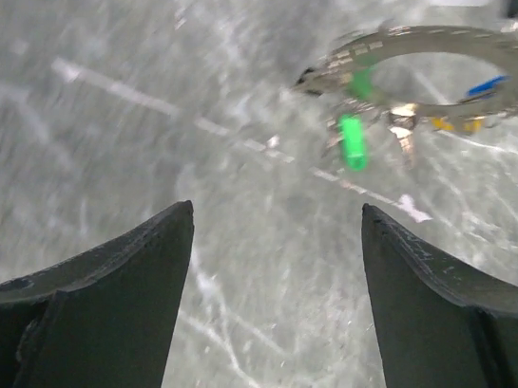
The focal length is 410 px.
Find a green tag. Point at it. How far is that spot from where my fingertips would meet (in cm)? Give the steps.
Where the fingertips would meet: at (276, 211), depth ≈ 14.9 cm
Green tag: at (352, 129), depth ≈ 34.3 cm
Forward = object depth - fingertip depth = 34.3 - 14.9 = 19.4 cm
Right of the fingertips ≈ 5.5 cm
Down from the fingertips ≈ -4.5 cm
Distance = √(forward² + right² + down²) = √(19.4² + 5.5² + (-4.5)²) = 20.7 cm
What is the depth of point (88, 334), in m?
0.073
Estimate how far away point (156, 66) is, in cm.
32.1
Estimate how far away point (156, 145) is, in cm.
31.2
